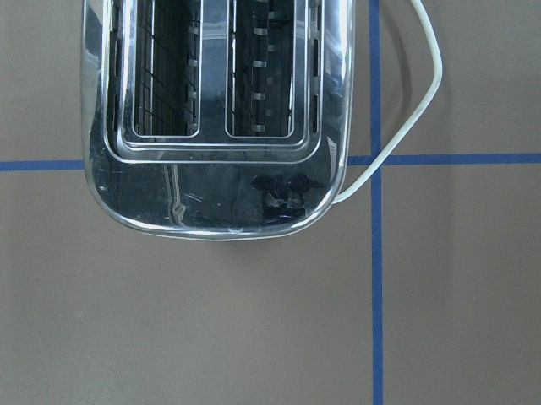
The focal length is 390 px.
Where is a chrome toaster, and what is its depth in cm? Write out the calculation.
Position in the image: (215, 109)
Endpoints: (82, 120), (350, 120)
Apparent size = 350 - 82 = 268 px
Actual size: about 15.1 cm
Depth = focal length * actual size / apparent size = 390 * 15.1 / 268 = 22.0 cm
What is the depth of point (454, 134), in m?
0.39
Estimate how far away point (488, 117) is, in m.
0.39
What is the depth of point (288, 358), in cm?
39.9
